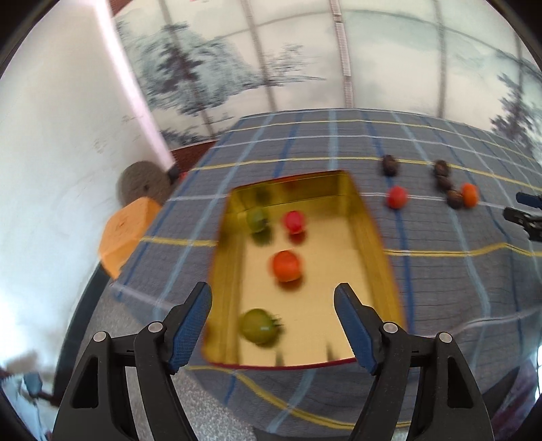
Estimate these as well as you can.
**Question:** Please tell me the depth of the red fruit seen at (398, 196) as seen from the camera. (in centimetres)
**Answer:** 25.1 centimetres

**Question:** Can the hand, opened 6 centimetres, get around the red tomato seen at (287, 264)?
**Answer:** yep

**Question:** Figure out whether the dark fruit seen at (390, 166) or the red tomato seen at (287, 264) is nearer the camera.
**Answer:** the red tomato

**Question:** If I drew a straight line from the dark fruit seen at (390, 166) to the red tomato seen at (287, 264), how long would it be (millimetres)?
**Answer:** 249 millimetres

